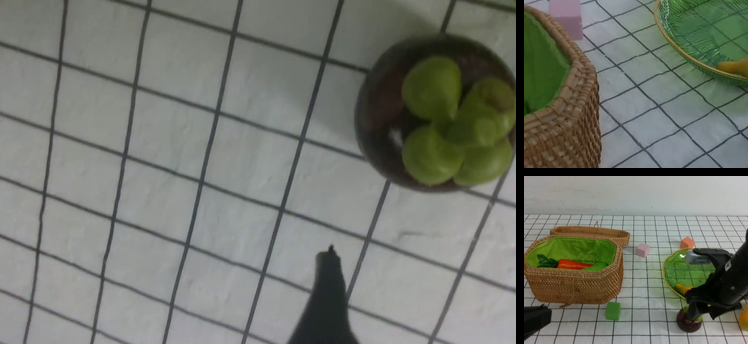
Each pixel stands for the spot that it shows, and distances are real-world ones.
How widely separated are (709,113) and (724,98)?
0.097ft

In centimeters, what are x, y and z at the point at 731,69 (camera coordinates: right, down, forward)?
(10.8, -1.7, 54.4)

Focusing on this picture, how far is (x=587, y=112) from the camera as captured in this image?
379 mm

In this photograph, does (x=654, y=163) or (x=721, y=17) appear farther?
(x=721, y=17)

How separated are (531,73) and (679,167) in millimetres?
163

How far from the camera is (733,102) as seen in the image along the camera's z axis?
54.5 centimetres

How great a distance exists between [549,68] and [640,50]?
198mm

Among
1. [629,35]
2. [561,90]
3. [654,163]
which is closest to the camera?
[561,90]

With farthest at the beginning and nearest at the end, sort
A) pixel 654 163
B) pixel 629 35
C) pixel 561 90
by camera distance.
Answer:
pixel 629 35, pixel 654 163, pixel 561 90

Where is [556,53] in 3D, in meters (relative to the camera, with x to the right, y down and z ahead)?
(-0.062, -0.023, 0.405)

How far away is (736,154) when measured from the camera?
0.489 m

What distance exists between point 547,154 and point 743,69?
0.871ft

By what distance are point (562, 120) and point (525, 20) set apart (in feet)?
0.384

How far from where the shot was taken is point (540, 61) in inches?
16.99

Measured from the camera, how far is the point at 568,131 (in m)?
0.356

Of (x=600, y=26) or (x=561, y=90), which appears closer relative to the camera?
(x=561, y=90)

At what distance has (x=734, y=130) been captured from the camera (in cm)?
51.3

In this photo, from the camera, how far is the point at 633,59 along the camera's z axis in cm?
59.1

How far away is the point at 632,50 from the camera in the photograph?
0.602 metres

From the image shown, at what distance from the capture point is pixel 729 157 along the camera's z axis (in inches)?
19.10

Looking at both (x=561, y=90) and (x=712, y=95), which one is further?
(x=712, y=95)

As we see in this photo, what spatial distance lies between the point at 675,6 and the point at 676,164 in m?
0.251

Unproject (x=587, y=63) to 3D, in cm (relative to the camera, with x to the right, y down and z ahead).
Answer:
(-3.8, -1.6, 40.1)
